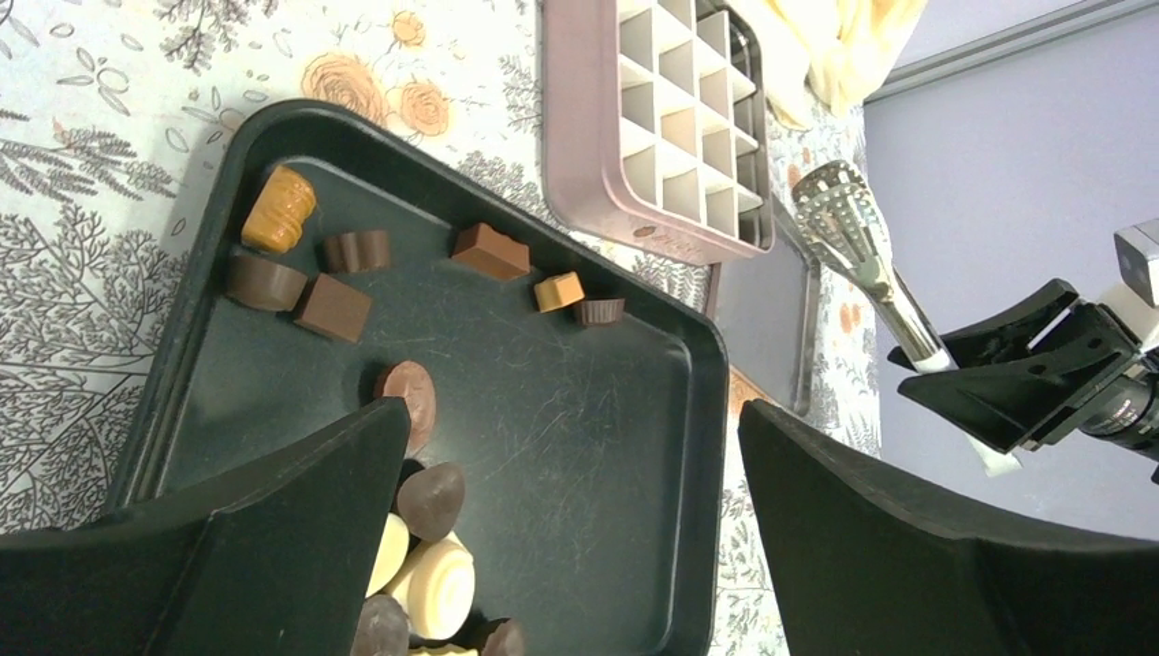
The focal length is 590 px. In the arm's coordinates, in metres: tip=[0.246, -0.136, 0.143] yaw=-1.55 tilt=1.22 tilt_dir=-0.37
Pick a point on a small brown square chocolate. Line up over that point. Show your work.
Small brown square chocolate: pixel (335, 306)
Where the gripper would land: (337, 421)
Offset right in the picture ≈ -0.013 m
Offset up in the picture ≈ 0.043 m
Picture right, in the arm's axes = (cos(yaw), sin(yaw)) = (cos(-1.55), sin(-1.55)) = (0.021, -1.000)
Picture up, in the arm's axes = (-sin(yaw), cos(yaw)) = (1.000, 0.021)
Move = offset right × picture right + offset up × picture up = -0.013 × (0.021, -1.000) + 0.043 × (1.000, 0.021) = (0.043, 0.014) m
Target = tip + move = (0.246, -0.136) + (0.043, 0.014) = (0.289, -0.122) m
Distance to move = √(0.043² + 0.014²) = 0.045 m
Lined up before moving (within 0.02 m)? 0.045 ≥ 0.02, so no
